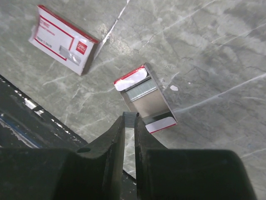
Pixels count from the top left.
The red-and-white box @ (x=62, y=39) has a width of 4 cm.
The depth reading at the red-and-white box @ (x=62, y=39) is 16 cm.
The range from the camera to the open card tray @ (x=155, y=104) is 18 cm.
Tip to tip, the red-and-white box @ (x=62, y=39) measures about 6 cm.
